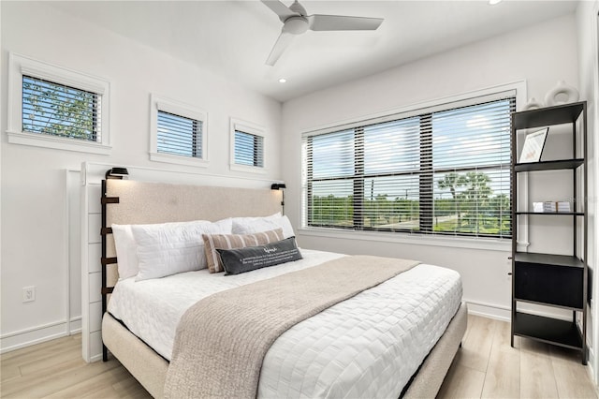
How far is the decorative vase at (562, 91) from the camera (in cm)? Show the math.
Opposite edges: (544, 97), (578, 92)
Physical size ≈ 27.9 cm
Apparent size = √((578 - 544)² + (97 - 92)²) = 34 px
Focal length ≈ 300 px
Distance = focal length · physical size / apparent size = 300 · 27.9 / 34 = 246.2 cm
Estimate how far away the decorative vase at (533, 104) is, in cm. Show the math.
Opposite edges: (523, 107), (542, 104)
Physical size ≈ 16.4 cm
Apparent size = √((542 - 523)² + (107 - 104)²) = 19 px
Distance = focal length · physical size / apparent size = 300 · 16.4 / 19 = 258.9 cm
